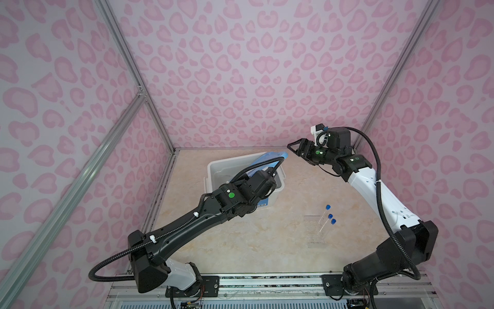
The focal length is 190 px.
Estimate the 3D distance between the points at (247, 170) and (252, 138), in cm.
72.9
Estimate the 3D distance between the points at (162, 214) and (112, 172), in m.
0.304
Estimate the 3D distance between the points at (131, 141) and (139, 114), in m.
0.147
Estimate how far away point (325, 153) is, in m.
0.656
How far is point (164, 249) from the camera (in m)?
0.406
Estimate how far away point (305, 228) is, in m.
0.900
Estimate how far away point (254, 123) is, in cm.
112.9
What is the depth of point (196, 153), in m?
1.216
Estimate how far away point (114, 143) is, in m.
0.727
